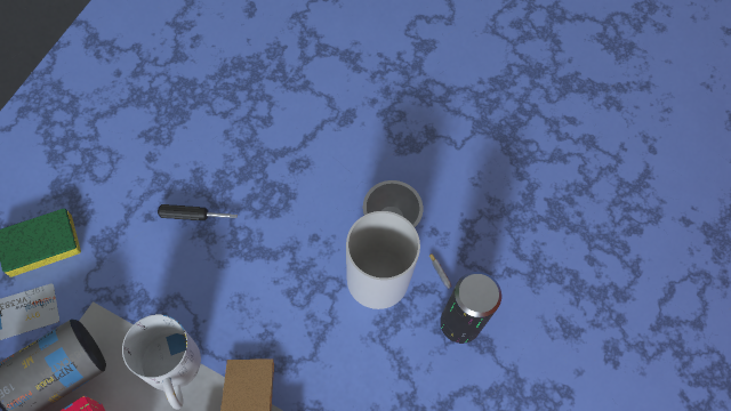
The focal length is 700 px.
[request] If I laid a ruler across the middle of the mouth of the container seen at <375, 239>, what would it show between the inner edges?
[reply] approximately 81 mm
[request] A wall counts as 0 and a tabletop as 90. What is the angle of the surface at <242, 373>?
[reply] approximately 68°
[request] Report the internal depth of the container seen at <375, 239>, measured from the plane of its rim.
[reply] approximately 121 mm
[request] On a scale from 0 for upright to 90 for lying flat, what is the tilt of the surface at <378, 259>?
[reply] approximately 90°
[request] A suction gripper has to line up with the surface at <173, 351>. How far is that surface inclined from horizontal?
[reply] approximately 0°
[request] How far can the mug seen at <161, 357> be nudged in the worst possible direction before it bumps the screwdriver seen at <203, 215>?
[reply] approximately 152 mm
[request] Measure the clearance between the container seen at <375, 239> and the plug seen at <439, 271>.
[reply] approximately 33 mm
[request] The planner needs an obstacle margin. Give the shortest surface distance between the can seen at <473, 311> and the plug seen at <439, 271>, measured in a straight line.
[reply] approximately 21 mm
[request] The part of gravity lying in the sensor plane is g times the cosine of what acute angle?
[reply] approximately 66°
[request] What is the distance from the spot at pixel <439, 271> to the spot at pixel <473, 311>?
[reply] approximately 155 mm
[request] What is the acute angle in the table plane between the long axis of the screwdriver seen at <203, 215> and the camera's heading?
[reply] approximately 89°
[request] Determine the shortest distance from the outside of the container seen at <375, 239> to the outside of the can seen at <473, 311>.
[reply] approximately 52 mm
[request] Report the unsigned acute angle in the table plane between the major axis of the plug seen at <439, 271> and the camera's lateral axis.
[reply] approximately 63°
